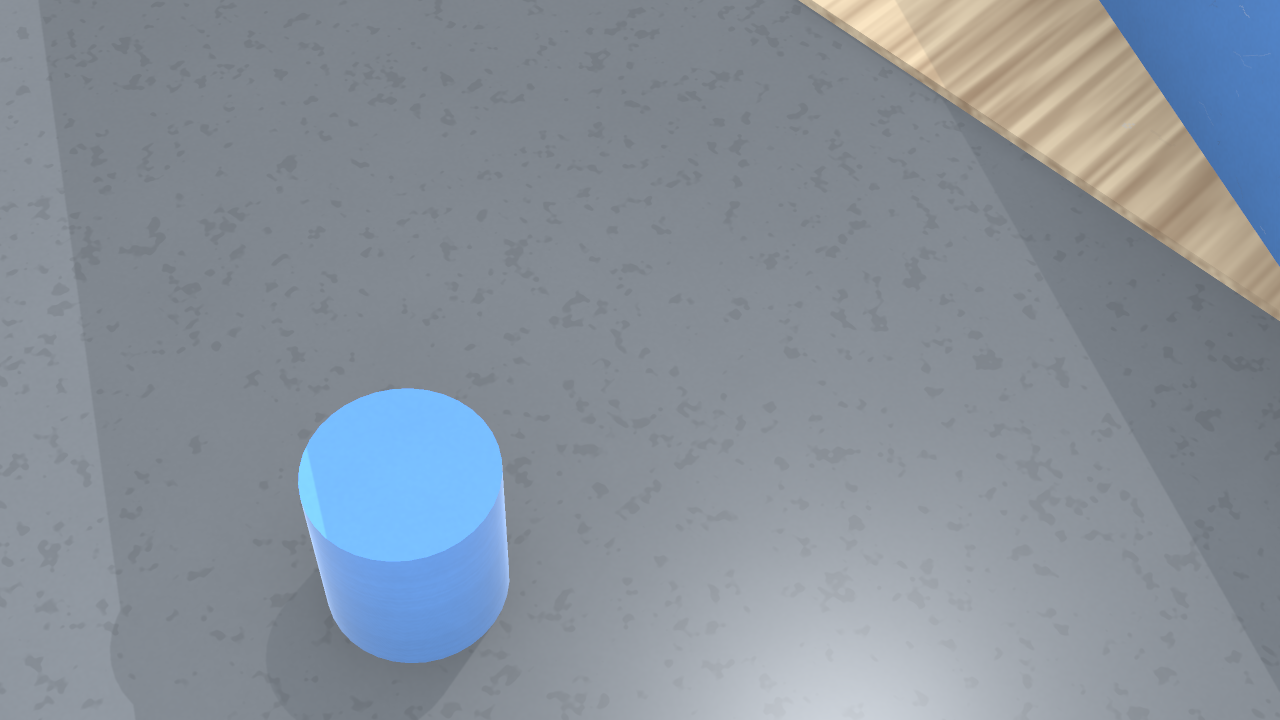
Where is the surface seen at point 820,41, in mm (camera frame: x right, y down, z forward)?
(31, -55, 278)

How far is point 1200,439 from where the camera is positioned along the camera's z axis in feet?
0.764

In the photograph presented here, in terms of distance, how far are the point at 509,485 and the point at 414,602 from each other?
0.108 feet

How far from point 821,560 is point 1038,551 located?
0.098ft

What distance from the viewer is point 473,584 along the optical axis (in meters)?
0.199

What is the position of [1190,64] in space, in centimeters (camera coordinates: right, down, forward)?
(8.9, -4.8, 26.1)

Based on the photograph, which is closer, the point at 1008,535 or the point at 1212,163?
the point at 1008,535

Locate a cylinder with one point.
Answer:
[408,523]

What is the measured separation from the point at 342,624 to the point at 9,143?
0.105 metres

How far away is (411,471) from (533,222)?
0.227 ft

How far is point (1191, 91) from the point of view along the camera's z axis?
0.262m

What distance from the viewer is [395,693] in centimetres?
20.6

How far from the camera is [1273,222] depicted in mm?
249

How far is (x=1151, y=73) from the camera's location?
27.3cm

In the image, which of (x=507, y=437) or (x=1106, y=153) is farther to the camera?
(x=1106, y=153)

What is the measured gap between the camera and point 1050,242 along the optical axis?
25.4 cm

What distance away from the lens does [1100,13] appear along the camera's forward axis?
28.2 centimetres

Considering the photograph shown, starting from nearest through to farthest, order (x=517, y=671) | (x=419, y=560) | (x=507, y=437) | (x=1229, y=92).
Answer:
(x=419, y=560) → (x=517, y=671) → (x=507, y=437) → (x=1229, y=92)
